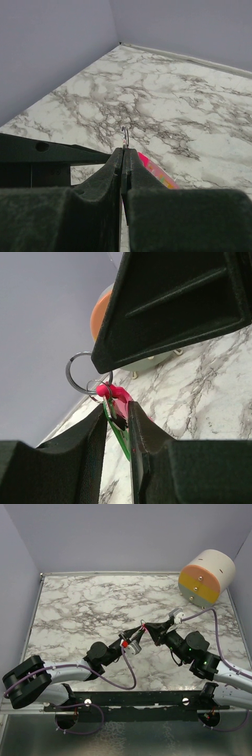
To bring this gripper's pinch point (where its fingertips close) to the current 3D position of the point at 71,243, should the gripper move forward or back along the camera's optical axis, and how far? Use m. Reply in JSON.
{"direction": "back", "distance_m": 0.116}

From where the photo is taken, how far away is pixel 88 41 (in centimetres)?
81.4

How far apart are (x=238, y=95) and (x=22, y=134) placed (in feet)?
2.033

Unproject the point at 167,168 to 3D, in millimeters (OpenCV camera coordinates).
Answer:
(90, 92, 440)

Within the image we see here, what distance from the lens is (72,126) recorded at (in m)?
0.590

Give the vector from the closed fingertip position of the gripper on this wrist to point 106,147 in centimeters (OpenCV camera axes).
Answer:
(-4.7, 3.5, 36.4)

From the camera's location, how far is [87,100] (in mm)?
657

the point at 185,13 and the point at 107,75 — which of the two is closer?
the point at 185,13

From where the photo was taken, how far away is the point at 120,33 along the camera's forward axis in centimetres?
88.7

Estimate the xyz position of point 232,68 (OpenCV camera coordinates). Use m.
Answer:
(0.334, -0.182, 0.632)

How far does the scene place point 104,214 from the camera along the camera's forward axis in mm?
49

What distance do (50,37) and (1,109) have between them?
0.287 metres

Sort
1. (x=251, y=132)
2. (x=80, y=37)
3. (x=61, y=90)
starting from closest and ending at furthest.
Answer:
(x=251, y=132)
(x=61, y=90)
(x=80, y=37)

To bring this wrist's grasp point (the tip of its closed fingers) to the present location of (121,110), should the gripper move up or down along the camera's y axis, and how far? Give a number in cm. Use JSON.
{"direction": "up", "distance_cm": 6.2}

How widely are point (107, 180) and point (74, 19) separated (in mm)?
785

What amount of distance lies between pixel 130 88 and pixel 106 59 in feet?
0.747

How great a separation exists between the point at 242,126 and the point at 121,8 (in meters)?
0.633

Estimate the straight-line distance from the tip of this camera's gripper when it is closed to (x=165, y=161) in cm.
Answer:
32.2

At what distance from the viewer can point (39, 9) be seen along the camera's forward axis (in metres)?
0.644

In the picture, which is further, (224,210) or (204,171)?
(204,171)

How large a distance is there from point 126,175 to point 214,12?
648 millimetres

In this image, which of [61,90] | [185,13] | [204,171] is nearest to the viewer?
[204,171]

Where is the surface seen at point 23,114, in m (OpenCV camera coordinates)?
(-0.327, -0.036, 0.672)

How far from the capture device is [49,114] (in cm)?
64.7

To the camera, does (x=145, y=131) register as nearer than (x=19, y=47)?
Yes

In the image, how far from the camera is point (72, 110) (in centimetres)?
63.9

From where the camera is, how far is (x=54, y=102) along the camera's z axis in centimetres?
68.5
